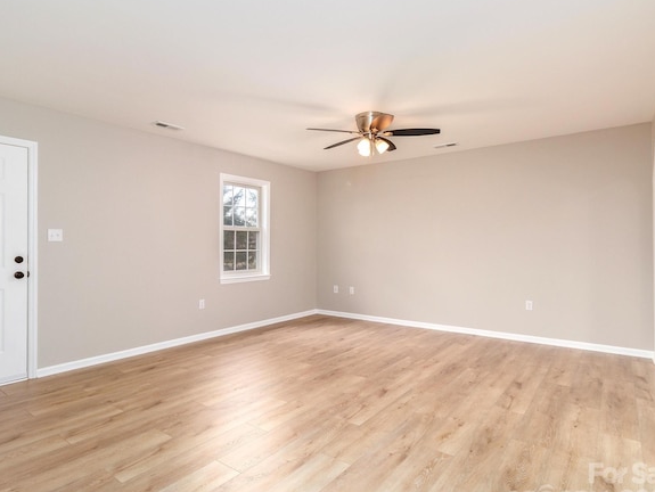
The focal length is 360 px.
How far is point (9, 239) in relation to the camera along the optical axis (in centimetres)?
342

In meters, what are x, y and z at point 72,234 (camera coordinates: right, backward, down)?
(-2.56, -3.78, -0.11)

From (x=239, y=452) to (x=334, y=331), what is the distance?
3.12 meters

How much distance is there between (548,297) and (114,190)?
5.24m

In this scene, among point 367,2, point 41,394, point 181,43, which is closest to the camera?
point 367,2

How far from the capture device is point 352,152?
5.18m

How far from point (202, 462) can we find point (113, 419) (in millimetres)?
986

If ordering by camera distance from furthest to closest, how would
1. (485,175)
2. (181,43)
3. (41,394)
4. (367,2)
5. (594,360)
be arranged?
(485,175), (594,360), (41,394), (181,43), (367,2)

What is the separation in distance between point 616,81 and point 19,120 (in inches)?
204

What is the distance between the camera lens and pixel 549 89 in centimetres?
305

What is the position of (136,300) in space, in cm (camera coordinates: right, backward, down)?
(-218, -423, 62)

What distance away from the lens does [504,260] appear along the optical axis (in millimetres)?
4753

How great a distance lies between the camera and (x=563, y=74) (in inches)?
110

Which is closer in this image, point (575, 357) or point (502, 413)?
point (502, 413)

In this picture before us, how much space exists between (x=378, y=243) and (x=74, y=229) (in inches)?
158

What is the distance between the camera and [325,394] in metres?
3.00

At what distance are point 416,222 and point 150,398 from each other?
4.10 meters

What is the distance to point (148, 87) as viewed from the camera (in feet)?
10.2

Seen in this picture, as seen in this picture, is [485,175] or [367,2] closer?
[367,2]

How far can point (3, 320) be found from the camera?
338 cm

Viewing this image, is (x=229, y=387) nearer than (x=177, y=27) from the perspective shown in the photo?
No

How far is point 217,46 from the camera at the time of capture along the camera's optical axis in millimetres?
2469

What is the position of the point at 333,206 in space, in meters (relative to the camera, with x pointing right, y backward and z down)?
(0.11, -6.46, -0.69)
